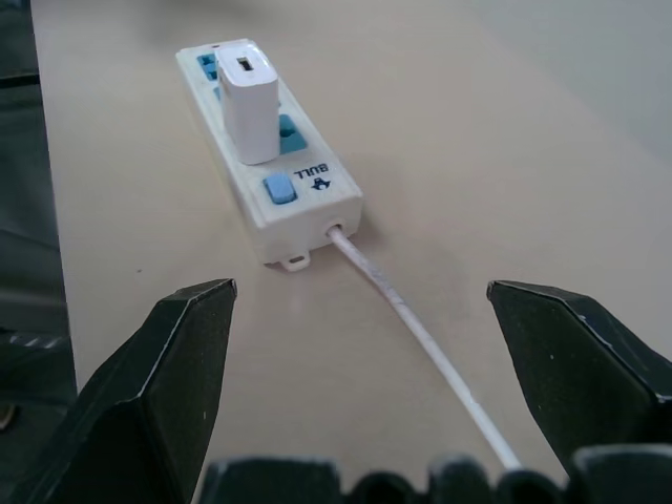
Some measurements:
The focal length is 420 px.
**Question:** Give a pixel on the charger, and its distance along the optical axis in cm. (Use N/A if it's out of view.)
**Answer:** (x=249, y=101), 18.8 cm

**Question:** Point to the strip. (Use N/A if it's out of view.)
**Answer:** (x=275, y=201)

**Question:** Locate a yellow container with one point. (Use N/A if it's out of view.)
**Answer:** N/A

